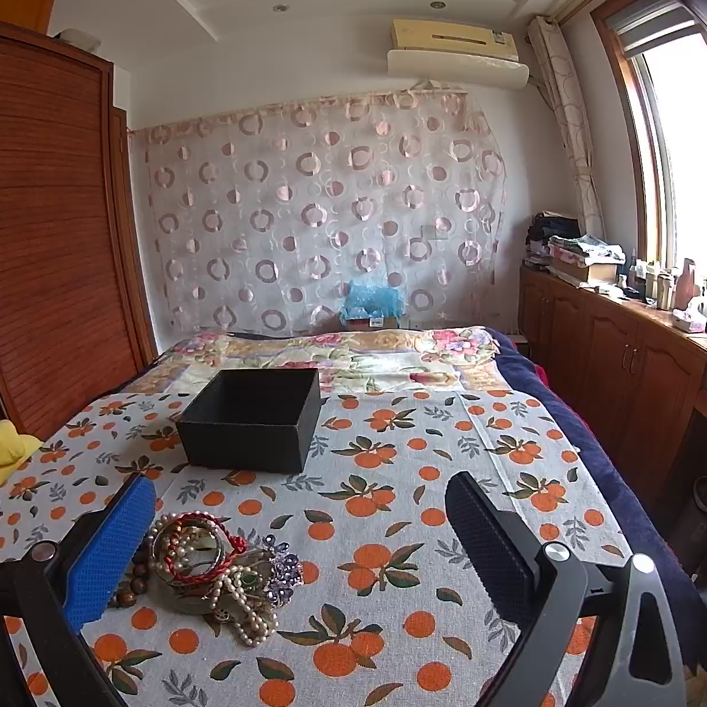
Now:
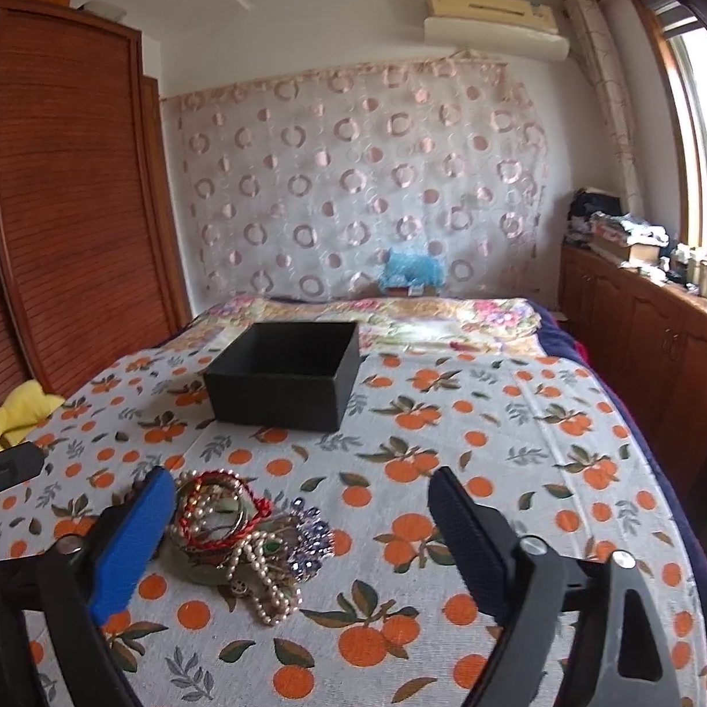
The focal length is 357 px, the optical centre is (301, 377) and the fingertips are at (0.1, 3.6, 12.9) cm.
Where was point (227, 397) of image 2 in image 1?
[199, 444]
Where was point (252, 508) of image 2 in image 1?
[228, 545]
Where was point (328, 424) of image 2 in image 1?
[293, 467]
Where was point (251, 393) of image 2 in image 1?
[221, 439]
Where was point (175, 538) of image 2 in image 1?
[162, 574]
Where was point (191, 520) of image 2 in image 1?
[175, 558]
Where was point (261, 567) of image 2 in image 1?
[241, 596]
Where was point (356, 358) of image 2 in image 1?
[317, 402]
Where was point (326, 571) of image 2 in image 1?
[298, 597]
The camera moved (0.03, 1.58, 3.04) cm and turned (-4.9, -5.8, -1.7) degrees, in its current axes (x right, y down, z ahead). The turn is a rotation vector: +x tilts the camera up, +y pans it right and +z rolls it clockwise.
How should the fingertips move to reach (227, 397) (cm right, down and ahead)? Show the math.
Match in image 1: (199, 444)
Lens distortion: too large to triangulate
Depth: about 32.9 cm
Right of the camera = (x - centre x) * depth / focal length = (227 - 301) * 32.9 / 357 = -6.8 cm
Down from the camera = (y - centre y) * depth / focal length = (397 - 377) * 32.9 / 357 = 1.8 cm
From the fingertips = (right, down, depth) - fingertips = (-6.8, 1.8, 32.9) - (0.1, 3.6, 12.9) = (-6.9, -1.8, 20.0) cm
Is that point where the fingertips would close? no
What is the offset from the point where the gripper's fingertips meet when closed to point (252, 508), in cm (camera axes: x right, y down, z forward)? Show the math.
Match in image 1: (228, 545)
Lens distortion: too large to triangulate
Depth: about 24.3 cm
Right of the camera: about -3.6 cm
Down from the camera: about 9.5 cm
From the fingertips = (right, down, depth) - fingertips = (-3.6, 9.5, 24.3) - (0.1, 3.6, 12.9) = (-3.7, 5.9, 11.4) cm
Is that point where the fingertips would close? no
